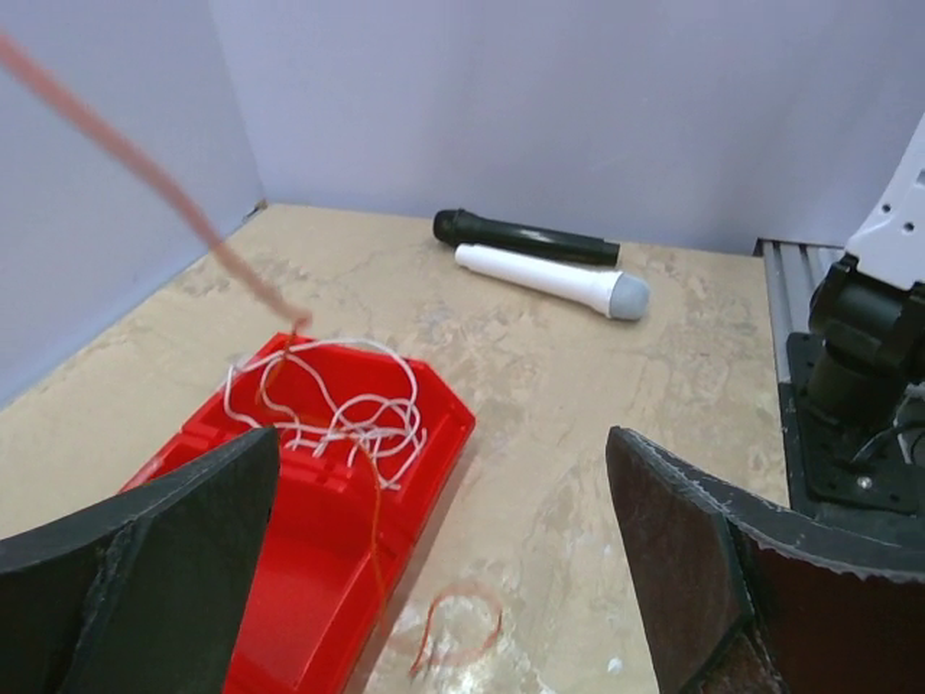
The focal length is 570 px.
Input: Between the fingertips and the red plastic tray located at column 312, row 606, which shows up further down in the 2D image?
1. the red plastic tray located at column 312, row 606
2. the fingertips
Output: 1. the red plastic tray located at column 312, row 606
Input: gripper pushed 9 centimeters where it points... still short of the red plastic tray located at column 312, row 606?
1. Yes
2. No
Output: 2. No
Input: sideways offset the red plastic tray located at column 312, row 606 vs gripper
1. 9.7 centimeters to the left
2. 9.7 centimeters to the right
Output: 1. 9.7 centimeters to the left
